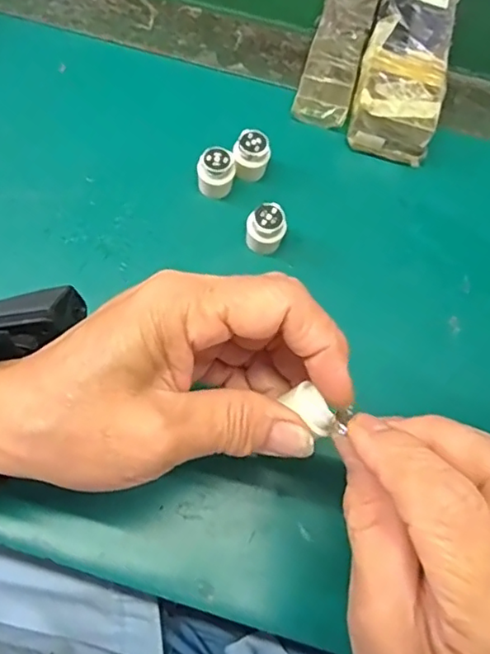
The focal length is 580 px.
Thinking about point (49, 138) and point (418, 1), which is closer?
point (49, 138)

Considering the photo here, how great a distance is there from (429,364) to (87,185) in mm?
220

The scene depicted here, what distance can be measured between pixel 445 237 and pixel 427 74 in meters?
0.10

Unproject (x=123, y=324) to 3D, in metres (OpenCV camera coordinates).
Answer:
(-0.040, -0.001, 0.189)

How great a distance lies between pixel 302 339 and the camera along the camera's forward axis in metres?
0.20

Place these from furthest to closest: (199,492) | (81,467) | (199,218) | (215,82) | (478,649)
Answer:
(215,82) > (199,218) > (199,492) > (81,467) > (478,649)

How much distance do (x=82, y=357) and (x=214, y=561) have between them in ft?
0.44

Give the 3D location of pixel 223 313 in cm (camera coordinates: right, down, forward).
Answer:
(-0.7, -0.5, 19.2)

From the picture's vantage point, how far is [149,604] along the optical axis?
0.43 metres

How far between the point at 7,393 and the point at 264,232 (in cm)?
16.4

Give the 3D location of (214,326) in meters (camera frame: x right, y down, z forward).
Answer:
(-0.011, -0.001, 0.193)

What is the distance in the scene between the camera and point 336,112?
35.7cm

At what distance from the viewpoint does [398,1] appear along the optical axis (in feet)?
1.22

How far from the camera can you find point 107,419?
18.4 cm

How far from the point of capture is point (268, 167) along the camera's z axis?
0.35m

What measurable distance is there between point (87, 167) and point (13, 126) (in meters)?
0.06

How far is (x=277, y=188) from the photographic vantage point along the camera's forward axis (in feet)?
1.14

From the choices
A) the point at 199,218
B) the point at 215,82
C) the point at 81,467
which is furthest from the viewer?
the point at 215,82

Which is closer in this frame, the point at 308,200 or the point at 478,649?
the point at 478,649

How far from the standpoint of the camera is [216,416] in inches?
7.91

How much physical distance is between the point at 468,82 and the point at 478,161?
0.210ft

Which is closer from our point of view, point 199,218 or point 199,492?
point 199,492

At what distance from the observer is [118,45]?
0.37 m
